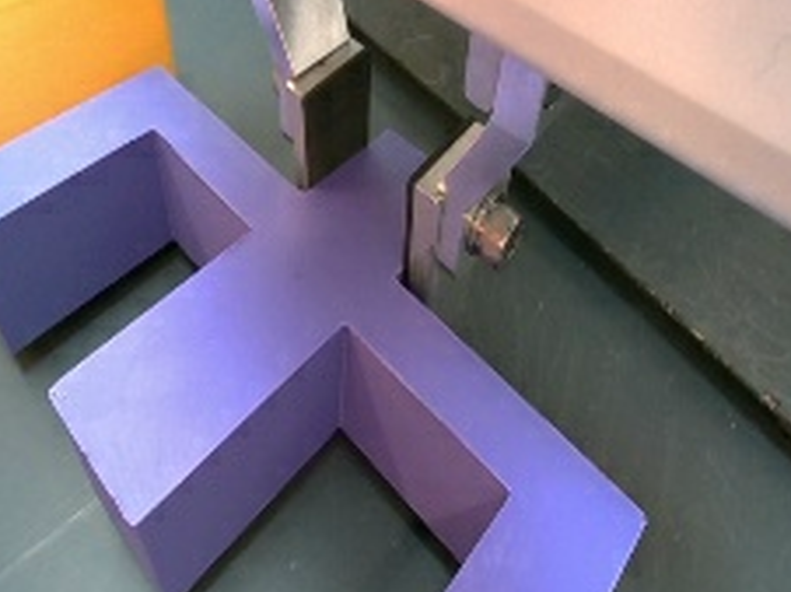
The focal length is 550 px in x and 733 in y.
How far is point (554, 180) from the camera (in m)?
0.18
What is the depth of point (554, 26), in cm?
6.9
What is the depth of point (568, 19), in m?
0.07
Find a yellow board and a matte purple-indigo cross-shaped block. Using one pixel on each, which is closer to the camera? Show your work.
Yellow board: at (12, 33), depth ≈ 15.9 cm
Matte purple-indigo cross-shaped block: at (299, 331), depth ≈ 11.9 cm
Comparison: 11.9 < 15.9
Closer: matte purple-indigo cross-shaped block
